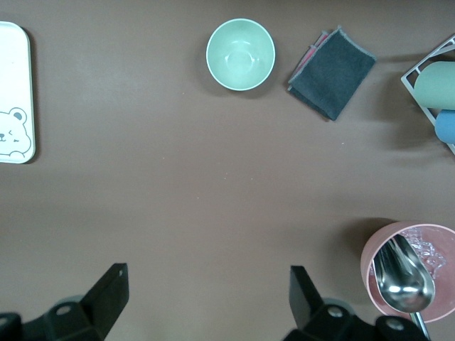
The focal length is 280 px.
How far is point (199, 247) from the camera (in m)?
0.596
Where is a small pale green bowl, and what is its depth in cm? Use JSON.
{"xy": [240, 47], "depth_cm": 51.5}
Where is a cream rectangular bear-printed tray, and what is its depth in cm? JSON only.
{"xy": [16, 99], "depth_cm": 54.1}
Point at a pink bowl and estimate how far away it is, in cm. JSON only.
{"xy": [436, 234], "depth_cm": 53.6}
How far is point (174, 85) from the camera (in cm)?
54.1
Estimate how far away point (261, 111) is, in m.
0.549
